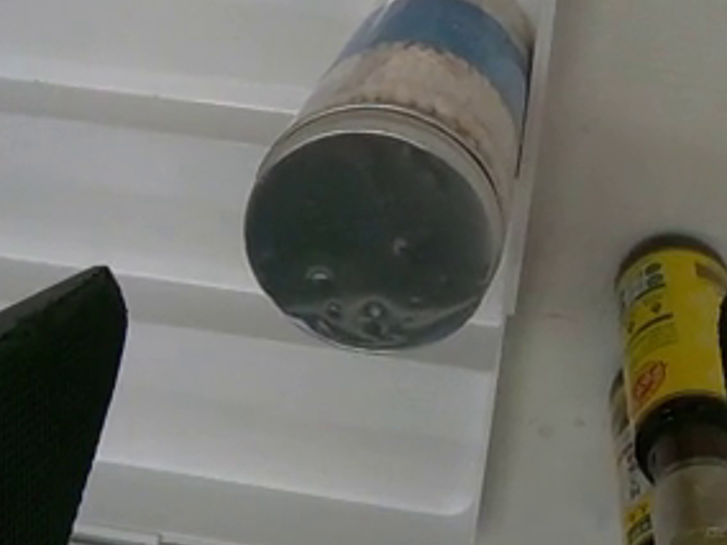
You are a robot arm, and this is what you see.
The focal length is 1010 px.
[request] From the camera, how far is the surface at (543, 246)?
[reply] Its depth is about 15.2 inches.
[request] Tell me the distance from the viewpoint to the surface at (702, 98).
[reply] Maybe 13.6 inches.
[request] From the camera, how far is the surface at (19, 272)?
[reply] Looks like 17.0 inches.
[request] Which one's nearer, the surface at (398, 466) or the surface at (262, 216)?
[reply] Closer: the surface at (262, 216)
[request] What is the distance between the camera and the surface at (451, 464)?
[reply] Looks like 17.4 inches.
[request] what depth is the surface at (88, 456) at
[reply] 5.7 inches from the camera.
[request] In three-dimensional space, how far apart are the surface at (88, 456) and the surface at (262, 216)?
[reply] Around 3.5 inches.
